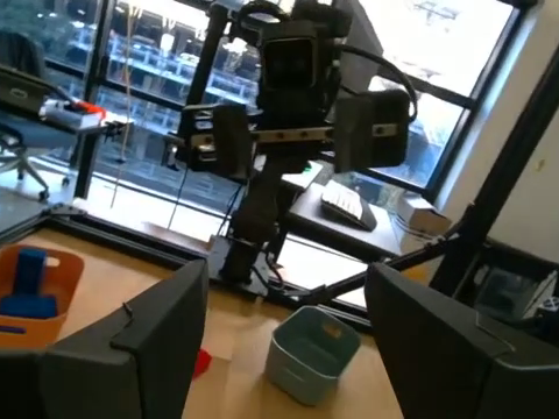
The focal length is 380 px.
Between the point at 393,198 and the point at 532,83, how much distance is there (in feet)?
4.579

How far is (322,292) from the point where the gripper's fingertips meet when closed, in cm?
62.4

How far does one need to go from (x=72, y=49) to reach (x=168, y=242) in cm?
330.3

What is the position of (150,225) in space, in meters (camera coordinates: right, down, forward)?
(-0.284, 0.035, 0.812)

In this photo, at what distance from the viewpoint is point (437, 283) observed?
70.2 centimetres

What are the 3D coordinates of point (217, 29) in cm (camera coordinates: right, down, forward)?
(-18.4, -52.8, 109.5)

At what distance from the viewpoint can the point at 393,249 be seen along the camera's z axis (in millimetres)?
1107

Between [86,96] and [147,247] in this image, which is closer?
[147,247]

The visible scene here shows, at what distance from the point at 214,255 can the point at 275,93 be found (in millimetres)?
490

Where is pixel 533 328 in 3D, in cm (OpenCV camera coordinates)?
(48.3, 22.8, 74.2)

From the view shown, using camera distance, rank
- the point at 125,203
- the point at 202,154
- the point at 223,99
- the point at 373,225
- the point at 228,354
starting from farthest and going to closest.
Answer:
the point at 223,99 → the point at 125,203 → the point at 373,225 → the point at 228,354 → the point at 202,154

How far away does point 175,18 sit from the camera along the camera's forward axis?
3.210 m

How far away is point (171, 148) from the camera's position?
1.179 meters

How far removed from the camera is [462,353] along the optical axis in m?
0.066

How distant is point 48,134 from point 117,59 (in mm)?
1010

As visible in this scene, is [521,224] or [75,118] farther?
[521,224]

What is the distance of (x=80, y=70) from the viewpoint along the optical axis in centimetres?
326.8

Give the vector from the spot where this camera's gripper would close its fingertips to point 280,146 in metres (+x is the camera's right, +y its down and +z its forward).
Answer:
(-0.003, -0.076, 0.226)

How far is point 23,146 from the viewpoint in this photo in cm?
263.8

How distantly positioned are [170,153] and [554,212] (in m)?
3.134

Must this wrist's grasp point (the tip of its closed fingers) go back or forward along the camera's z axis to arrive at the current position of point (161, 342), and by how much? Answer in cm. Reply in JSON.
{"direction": "back", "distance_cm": 4.5}

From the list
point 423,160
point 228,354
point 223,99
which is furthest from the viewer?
point 423,160

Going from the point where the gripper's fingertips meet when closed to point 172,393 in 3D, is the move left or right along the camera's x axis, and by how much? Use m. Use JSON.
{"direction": "left", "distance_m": 0.024}

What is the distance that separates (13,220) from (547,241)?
3980mm

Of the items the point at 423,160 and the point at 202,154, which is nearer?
the point at 202,154

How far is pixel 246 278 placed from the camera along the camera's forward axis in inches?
27.75

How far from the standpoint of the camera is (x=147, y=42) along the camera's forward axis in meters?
3.252
